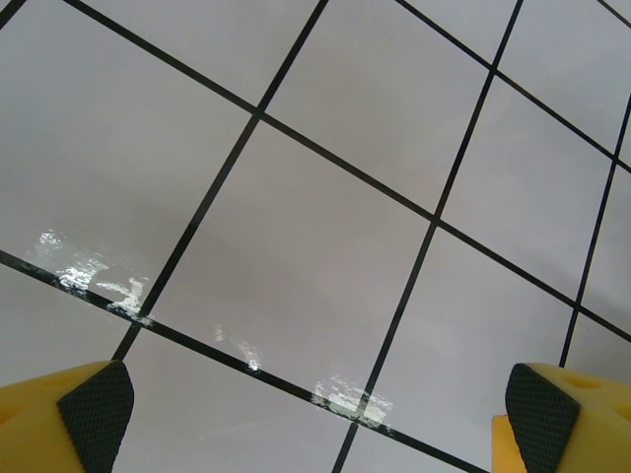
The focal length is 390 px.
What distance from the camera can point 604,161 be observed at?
0.238 meters

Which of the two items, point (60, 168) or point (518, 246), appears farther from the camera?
point (518, 246)

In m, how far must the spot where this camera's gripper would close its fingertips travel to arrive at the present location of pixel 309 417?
0.080

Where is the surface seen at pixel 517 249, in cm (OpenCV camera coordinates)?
(10.9, 0.6, 20.8)

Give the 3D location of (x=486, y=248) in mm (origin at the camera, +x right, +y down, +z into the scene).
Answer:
(90, 5, 202)

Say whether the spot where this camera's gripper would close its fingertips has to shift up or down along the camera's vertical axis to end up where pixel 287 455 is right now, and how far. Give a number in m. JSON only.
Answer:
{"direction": "down", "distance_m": 0.054}

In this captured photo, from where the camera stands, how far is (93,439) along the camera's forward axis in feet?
0.265

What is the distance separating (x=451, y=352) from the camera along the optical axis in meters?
0.187

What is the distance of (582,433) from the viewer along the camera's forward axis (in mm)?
69

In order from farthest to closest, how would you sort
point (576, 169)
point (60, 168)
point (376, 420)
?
point (576, 169), point (376, 420), point (60, 168)

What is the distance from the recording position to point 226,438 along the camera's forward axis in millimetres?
152

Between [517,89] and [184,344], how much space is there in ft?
0.733

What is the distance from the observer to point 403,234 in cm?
18.8

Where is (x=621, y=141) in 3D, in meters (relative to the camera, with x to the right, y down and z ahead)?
(0.195, -0.062, 0.245)

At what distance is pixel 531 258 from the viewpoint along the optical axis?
0.210 metres

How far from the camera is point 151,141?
159 millimetres

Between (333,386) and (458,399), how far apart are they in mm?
64

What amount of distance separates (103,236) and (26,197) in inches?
1.17

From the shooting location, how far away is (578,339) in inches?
8.34

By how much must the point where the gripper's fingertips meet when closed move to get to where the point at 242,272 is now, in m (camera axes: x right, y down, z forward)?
(-0.031, -0.020, 0.069)

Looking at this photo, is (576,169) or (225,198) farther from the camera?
(576,169)

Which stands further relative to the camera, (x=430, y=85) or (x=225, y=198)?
(x=430, y=85)

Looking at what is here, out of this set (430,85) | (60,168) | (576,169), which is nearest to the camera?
(60,168)

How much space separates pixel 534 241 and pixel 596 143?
0.278ft

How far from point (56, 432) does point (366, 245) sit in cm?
13.6

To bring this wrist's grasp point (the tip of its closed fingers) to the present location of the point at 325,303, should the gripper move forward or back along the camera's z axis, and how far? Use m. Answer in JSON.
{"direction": "forward", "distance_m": 0.078}

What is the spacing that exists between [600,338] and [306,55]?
221 mm
